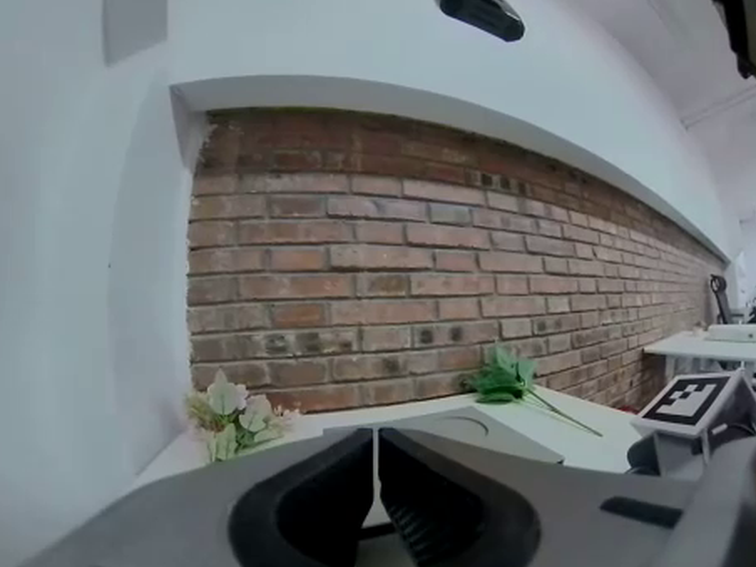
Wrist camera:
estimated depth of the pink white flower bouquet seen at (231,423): 13 inches
